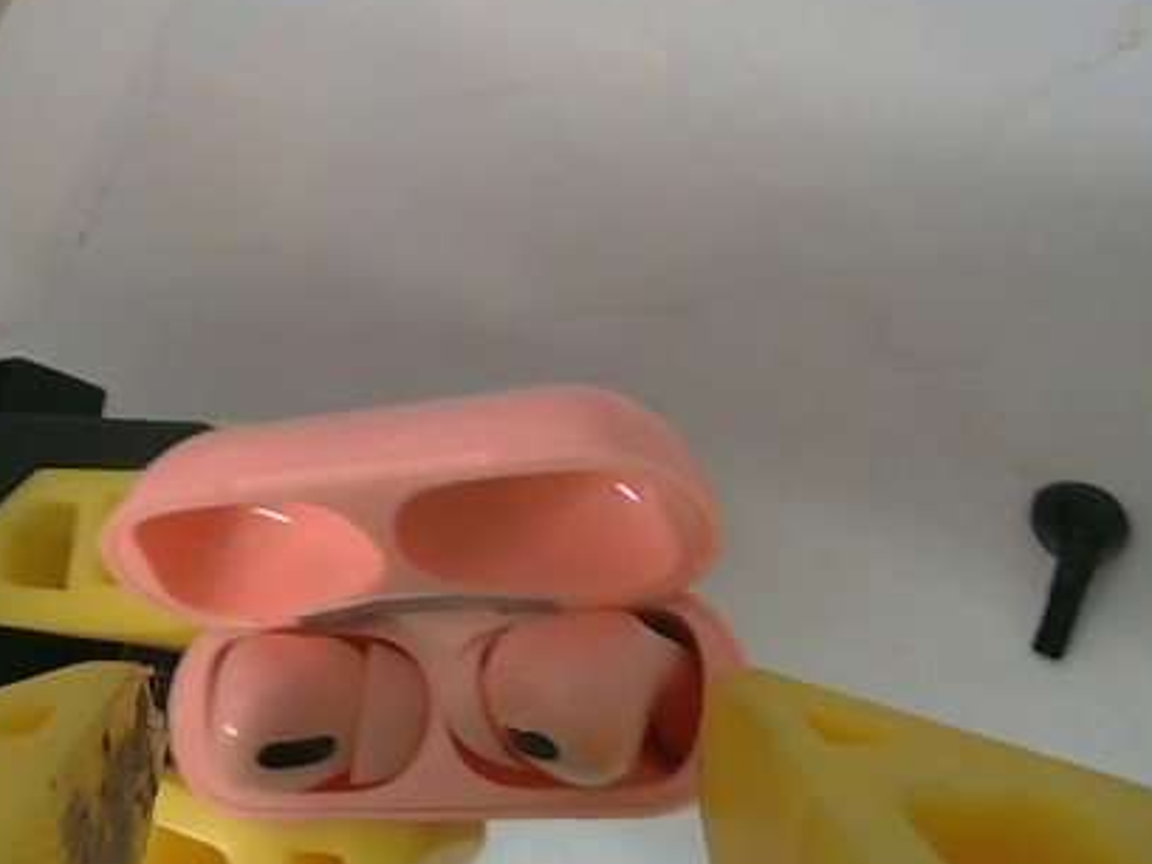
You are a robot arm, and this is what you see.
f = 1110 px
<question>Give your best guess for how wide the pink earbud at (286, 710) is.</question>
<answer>0.014 m</answer>
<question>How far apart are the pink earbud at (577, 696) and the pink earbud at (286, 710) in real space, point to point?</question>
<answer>0.028 m</answer>
